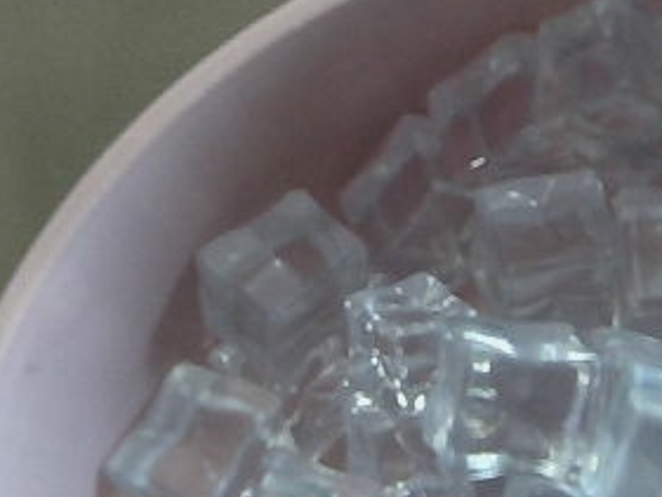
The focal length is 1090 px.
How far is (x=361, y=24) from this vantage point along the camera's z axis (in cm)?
14.8

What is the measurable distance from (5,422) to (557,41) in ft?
0.33

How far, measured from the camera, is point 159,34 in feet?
0.80

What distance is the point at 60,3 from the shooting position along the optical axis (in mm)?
244

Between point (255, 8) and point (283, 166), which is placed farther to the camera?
point (255, 8)

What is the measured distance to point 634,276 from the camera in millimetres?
183

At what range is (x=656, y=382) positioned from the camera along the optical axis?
16.7 cm

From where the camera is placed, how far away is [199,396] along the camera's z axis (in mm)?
200

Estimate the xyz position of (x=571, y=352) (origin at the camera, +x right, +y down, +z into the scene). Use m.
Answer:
(0.040, 0.017, 0.182)

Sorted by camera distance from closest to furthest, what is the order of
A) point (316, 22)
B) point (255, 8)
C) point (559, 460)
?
point (316, 22), point (559, 460), point (255, 8)

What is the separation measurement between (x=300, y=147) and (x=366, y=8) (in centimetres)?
4.6

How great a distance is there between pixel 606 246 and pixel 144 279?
7.7 centimetres

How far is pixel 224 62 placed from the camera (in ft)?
0.46

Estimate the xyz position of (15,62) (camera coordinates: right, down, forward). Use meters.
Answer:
(-0.070, -0.042, 0.247)

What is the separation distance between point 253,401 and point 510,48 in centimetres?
7.7

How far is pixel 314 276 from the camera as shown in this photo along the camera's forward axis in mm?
197

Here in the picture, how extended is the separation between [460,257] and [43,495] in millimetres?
77

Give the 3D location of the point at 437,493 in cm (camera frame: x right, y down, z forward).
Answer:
(1.8, 4.1, 18.7)

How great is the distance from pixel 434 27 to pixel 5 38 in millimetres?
123

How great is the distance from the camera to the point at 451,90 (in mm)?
188

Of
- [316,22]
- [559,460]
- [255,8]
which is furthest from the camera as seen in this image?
[255,8]

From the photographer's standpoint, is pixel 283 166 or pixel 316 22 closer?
pixel 316 22
